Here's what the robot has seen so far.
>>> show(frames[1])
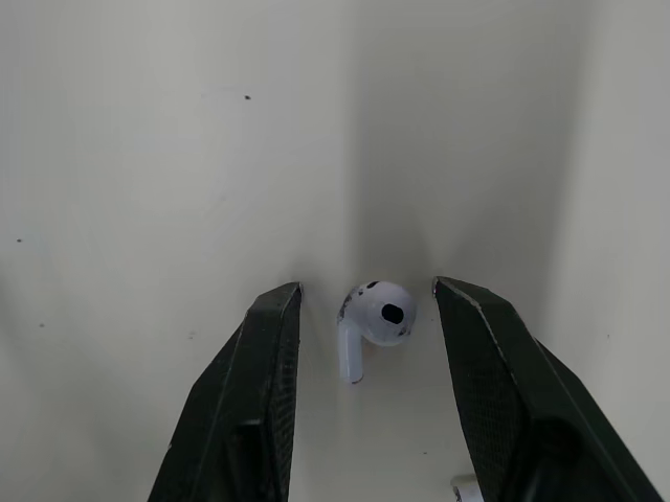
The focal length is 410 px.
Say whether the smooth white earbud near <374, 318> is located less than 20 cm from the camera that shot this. yes
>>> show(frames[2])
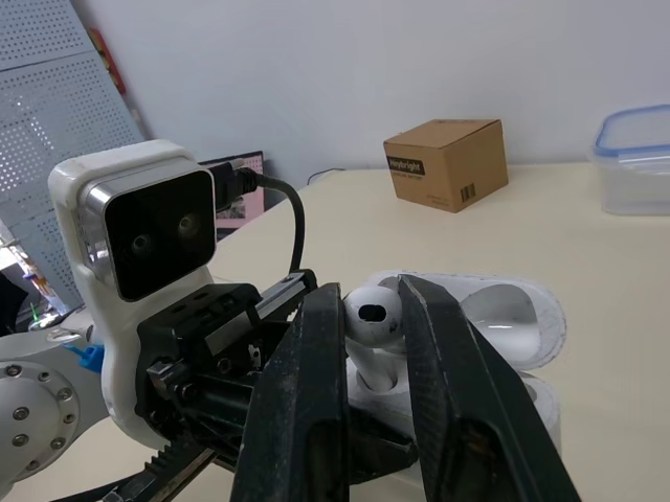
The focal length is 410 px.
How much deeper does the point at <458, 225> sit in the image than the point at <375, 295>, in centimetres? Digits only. 42.7
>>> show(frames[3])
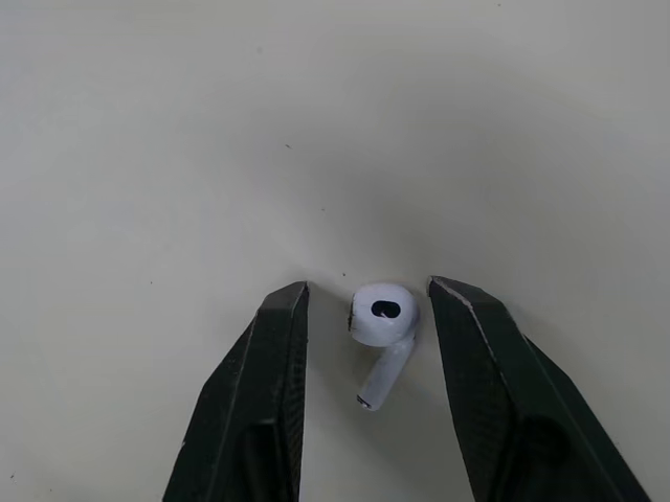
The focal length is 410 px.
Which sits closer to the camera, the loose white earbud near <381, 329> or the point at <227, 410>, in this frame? point at <227, 410>
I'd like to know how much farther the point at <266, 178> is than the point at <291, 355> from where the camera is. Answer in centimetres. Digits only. 3.1
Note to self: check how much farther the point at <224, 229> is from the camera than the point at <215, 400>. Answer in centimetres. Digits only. 3.9
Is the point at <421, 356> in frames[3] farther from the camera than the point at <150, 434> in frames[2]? no
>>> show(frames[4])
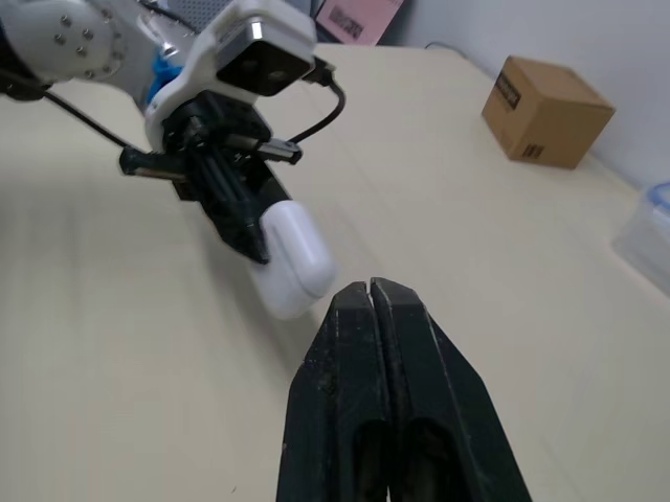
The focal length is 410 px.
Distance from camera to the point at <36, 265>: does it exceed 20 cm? yes
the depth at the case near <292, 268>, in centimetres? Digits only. 20.2
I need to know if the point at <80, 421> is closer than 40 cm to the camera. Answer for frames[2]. yes
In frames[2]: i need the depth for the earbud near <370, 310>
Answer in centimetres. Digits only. 9.2
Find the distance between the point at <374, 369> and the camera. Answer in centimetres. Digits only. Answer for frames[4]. 6.4
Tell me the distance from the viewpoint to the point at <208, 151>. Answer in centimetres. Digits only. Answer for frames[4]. 23.2
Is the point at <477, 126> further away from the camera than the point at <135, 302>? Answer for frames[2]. yes
